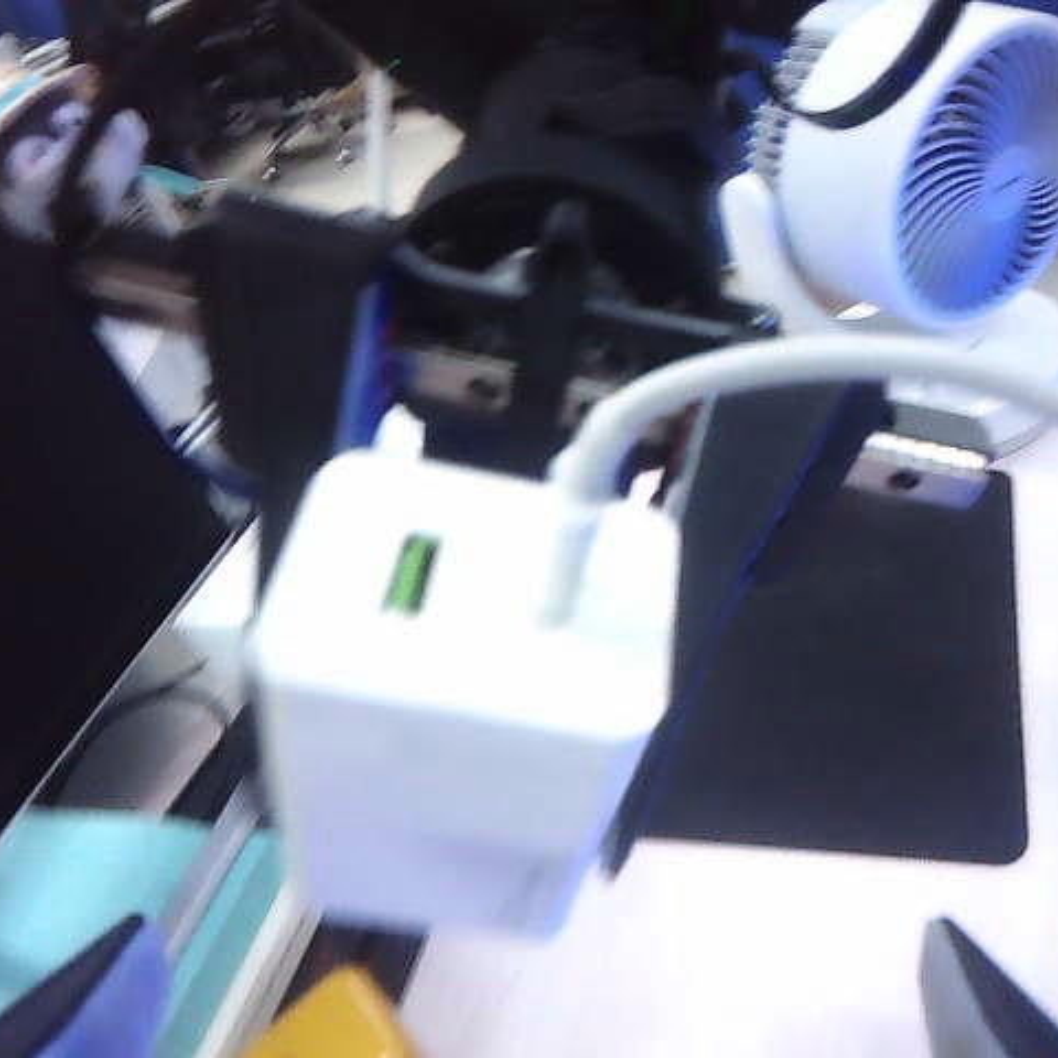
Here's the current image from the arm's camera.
To get to the fan in this view, which way must the white adapter slide, left or right? -> Right.
With the gripper fingers opening to 4in, is the white adapter narrow enough to fit between them? -> Yep.
Does the fan have to move farther from or closer to the camera to get to the white adapter? -> Closer.
Is the white adapter down or up from the fan as it appears in the image? -> Down.
